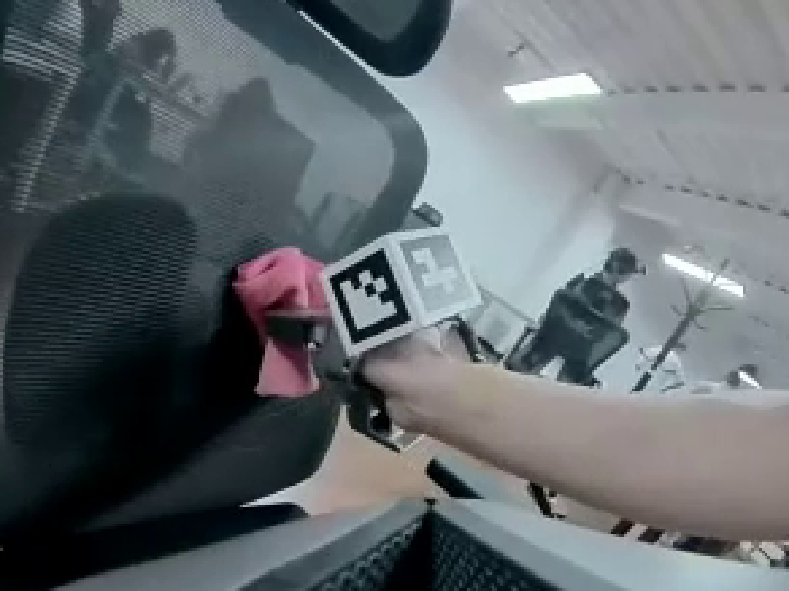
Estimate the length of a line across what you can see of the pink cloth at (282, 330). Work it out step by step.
Actual size ≈ 13.7 cm
Endpoints: (276, 249), (287, 397)
Size in pixels = √((287 − 276)² + (397 − 249)²) = 148 px
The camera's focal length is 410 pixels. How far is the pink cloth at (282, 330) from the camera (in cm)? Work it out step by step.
Distance from the camera = focal length × actual size / size in pixels = 410 × 13.7 / 148 = 38.0 cm
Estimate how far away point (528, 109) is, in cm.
386.8
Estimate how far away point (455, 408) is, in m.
0.273
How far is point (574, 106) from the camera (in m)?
3.512
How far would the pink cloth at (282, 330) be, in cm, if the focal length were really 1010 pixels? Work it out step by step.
Distance from the camera = focal length × actual size / size in pixels = 1010 × 13.7 / 148 = 93.5 cm
